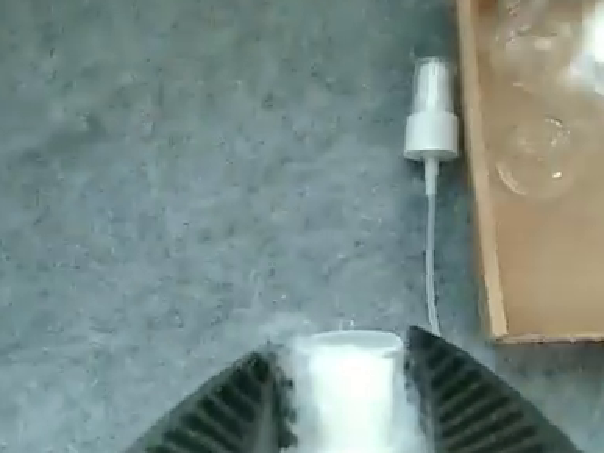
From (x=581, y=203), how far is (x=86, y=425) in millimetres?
232

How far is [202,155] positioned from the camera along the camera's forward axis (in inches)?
12.44

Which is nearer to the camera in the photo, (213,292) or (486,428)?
(486,428)

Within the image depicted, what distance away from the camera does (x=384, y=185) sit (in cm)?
30.4

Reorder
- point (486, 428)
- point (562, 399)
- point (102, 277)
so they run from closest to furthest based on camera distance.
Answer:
point (486, 428) < point (562, 399) < point (102, 277)

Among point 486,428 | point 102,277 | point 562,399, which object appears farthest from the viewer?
point 102,277

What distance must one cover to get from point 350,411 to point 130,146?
22.8 cm

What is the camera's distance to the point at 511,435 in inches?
3.92

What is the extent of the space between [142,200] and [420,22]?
14.5cm

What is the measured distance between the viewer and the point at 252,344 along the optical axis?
0.304m

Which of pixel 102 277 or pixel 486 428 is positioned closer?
pixel 486 428

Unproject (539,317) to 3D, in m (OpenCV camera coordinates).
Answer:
(0.099, 0.038, 0.288)

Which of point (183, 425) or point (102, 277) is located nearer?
point (183, 425)

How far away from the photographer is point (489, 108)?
30.0 centimetres

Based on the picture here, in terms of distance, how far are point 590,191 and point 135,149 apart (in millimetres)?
198

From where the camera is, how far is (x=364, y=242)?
302mm

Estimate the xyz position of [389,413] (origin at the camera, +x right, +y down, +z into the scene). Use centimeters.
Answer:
(1.5, 3.2, 12.1)

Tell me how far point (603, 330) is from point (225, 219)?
6.39 inches

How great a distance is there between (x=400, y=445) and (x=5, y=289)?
0.249 meters

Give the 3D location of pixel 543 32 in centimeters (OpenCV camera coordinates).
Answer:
(10.2, -8.1, 29.4)

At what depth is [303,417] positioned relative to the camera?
12.2 cm

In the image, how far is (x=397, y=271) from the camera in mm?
299

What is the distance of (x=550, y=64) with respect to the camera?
29.7cm
